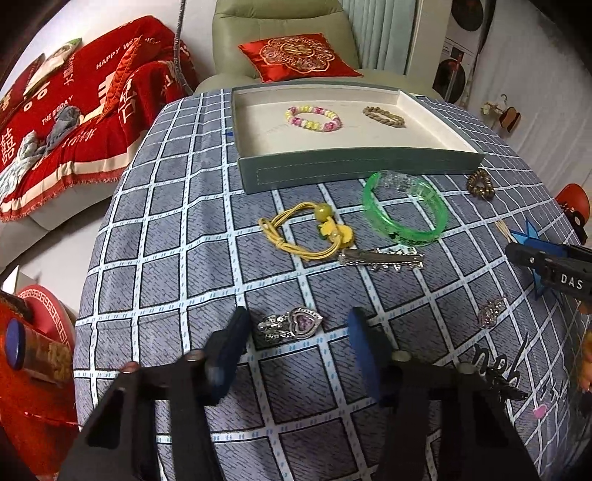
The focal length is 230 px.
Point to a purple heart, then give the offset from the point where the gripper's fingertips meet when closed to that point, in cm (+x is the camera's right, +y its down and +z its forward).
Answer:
[292, 326], offset (-0.3, 0.6, -0.8)

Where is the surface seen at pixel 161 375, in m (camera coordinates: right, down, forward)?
(-0.051, 0.045, 0.065)

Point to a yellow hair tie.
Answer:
[307, 233]

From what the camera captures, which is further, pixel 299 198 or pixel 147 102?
pixel 147 102

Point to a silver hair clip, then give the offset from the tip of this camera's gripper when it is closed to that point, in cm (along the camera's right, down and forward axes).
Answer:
(381, 256), offset (5.5, -3.2, 1.5)

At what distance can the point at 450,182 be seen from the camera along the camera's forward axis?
20.5cm

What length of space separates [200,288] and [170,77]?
2.690 feet

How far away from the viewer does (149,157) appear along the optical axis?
0.679 ft

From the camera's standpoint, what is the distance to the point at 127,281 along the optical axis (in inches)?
5.21

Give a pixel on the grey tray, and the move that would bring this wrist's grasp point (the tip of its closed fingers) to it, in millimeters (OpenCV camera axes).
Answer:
[333,170], offset (29, -102, 46)

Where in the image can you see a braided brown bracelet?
(384, 116)

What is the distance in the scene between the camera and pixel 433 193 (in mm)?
170

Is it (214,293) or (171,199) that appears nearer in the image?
(214,293)

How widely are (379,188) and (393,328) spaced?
0.12m

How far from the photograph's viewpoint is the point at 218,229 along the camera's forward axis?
0.16 m

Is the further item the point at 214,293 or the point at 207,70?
the point at 207,70

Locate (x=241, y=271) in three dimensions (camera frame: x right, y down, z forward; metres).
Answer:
(-0.036, 0.011, 0.141)

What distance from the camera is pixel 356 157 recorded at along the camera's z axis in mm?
169

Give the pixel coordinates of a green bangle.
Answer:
[406,236]

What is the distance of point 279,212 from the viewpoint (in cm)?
16.7

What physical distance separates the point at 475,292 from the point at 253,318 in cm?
16.2

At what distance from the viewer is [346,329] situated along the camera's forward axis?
122 mm
